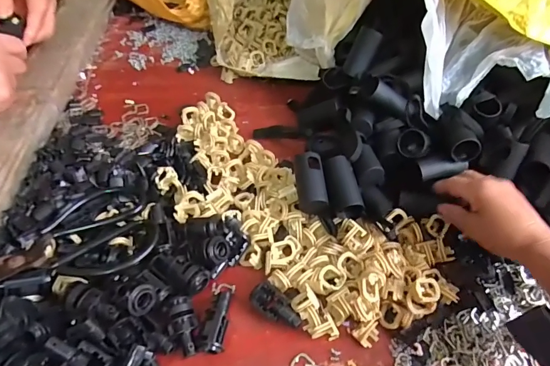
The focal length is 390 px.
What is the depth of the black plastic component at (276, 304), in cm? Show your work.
Edge pixels: (253, 288), (300, 326)
True size ≈ 5.8 cm
Apparent size = √((300 - 253)² + (326 - 288)²) = 60 px
Depth = focal length · true size / apparent size = 390 · 5.8 / 60 = 37.7 cm
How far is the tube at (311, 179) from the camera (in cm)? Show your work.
Edge pixels: (307, 151), (316, 215)
True size ≈ 7.0 cm
Apparent size = √((316 - 307)² + (215 - 151)²) = 65 px
Depth = focal length · true size / apparent size = 390 · 7.0 / 65 = 42.0 cm
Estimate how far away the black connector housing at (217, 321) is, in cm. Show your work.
Edge pixels: (224, 289), (212, 353)
True size ≈ 6.0 cm
Apparent size = √((224 - 212)² + (353 - 289)²) = 65 px
Depth = focal length · true size / apparent size = 390 · 6.0 / 65 = 36.0 cm
